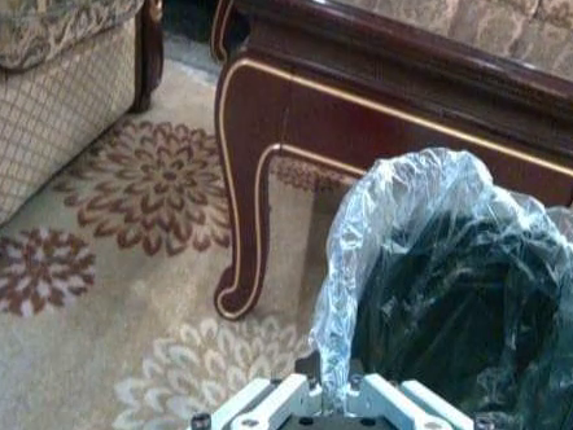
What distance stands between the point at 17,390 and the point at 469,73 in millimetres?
807

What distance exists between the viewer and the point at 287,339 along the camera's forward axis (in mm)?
871

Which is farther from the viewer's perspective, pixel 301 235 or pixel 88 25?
pixel 301 235

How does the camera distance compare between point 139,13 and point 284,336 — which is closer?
point 284,336

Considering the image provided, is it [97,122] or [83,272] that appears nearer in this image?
[83,272]

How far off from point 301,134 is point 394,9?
216 mm

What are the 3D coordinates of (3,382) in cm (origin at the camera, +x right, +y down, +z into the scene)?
(-45.4, 20.3, 68.4)

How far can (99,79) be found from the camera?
3.653ft

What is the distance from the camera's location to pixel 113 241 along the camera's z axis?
97.1 cm

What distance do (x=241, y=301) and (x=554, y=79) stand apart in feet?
2.04

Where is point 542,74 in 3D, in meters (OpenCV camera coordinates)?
(0.392, -0.161, 0.619)

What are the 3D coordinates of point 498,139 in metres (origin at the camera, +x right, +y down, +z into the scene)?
(0.352, -0.095, 0.675)

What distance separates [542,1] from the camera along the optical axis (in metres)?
2.07

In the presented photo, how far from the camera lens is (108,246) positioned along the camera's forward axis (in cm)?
95.4

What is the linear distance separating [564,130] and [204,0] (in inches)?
62.20

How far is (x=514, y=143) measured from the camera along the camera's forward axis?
675 millimetres

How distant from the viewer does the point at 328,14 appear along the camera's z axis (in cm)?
63.0

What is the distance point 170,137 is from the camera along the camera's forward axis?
1.35m

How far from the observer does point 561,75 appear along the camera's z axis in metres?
0.63

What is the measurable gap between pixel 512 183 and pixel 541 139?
68 millimetres

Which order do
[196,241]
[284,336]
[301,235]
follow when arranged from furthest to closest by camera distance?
1. [301,235]
2. [196,241]
3. [284,336]

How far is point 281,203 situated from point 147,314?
50.4 cm

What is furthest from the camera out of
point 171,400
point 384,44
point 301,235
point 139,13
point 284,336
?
point 139,13
